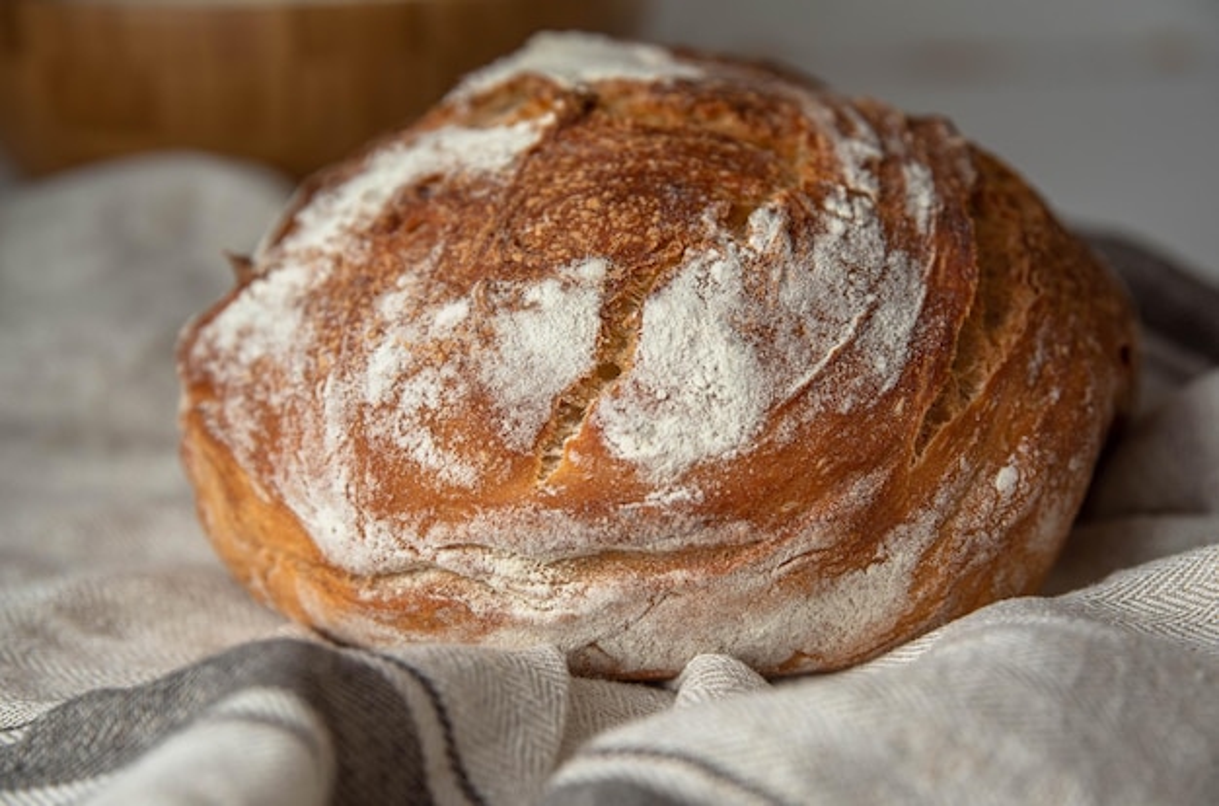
- physical length of the loaf of bread: 8.7 inches
- the loaf of bread observed depth: 21.2 inches
